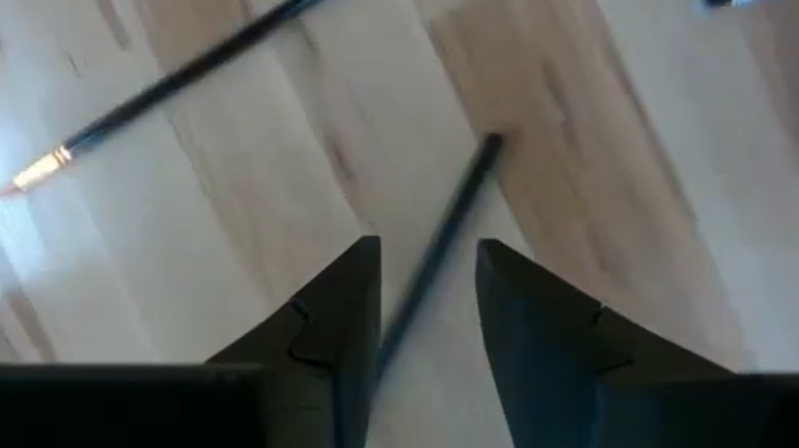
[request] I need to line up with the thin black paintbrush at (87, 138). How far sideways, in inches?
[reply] For the thin black paintbrush at (87, 138): 4.5 in to the left.
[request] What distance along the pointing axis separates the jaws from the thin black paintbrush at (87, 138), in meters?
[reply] The thin black paintbrush at (87, 138) is 0.074 m ahead.
